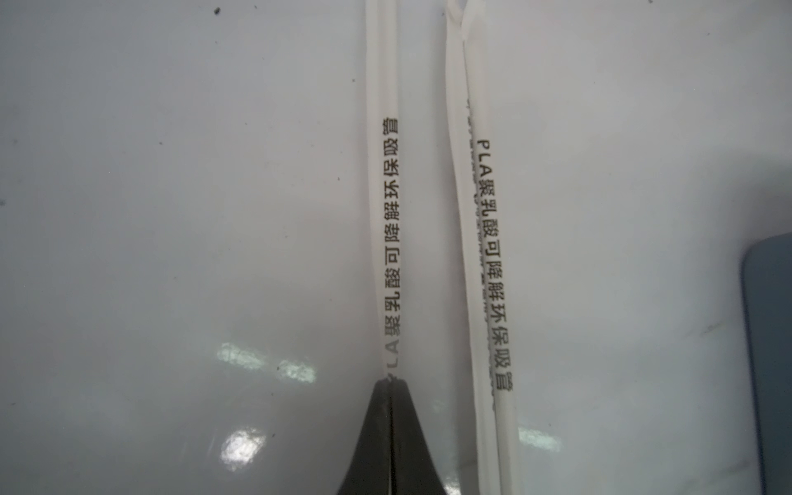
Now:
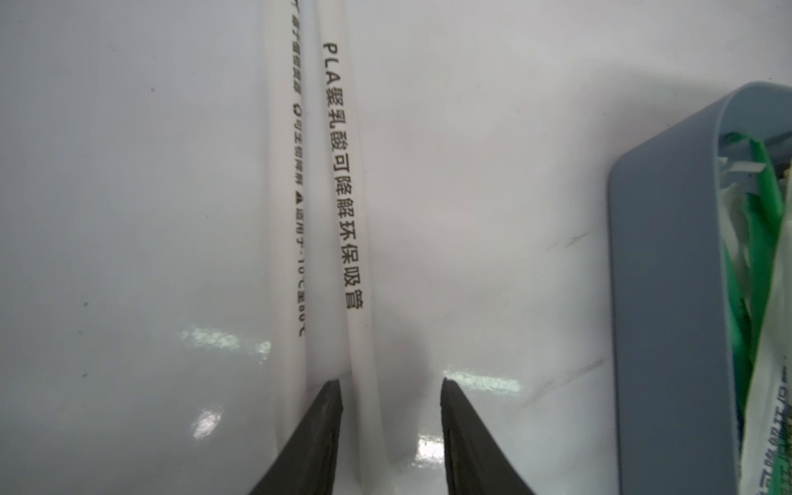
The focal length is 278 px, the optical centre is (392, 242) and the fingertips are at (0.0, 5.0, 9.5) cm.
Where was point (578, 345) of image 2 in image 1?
[720, 445]
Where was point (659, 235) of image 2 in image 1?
out of view
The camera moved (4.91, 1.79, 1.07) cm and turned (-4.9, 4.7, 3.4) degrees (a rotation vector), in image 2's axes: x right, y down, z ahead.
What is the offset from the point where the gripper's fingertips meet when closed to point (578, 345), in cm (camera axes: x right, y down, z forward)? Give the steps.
In image 1: (720, 445)
Lens distortion: small
With the camera's turn undone = (720, 445) rotated by (4.9, -4.7, -3.4) degrees = (665, 380)
Disparity in x = 665 - 578 = 87 px
Pixels from centre = 665 - 392 = 273 px
Depth = (focal length · move right - pixels from centre · move ahead) / disparity = (278 · 4.91 - 273 · 1.07) / 87 = (1364.98 - 292.11) / 87 = 1072.87 / 87 = 12.3 cm
Right of the camera ≈ 8.3 cm
Down from the camera ≈ 4.3 cm
From the fingertips = (right, down, depth) - fingertips = (8.3, 4.3, 12.3) - (0.0, 5.0, 9.5) = (8.3, -0.7, 2.8) cm
Between the fingers? no
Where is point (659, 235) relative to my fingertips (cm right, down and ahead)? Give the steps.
In image 1: out of view, so can't triangulate
Depth by eye ≈ 10.9 cm
Right of the camera = (x - centre x) · depth / focal length = (659 - 392) · 10.9 / 278 = 10.5 cm
Down from the camera = (y - centre y) · depth / focal length = (235 - 242) · 10.9 / 278 = -0.3 cm
From the fingertips = (right, down, depth) - fingertips = (10.5, -0.3, 10.9) - (0.0, 5.0, 9.5) = (10.5, -5.3, 1.4) cm
Between the fingers? no
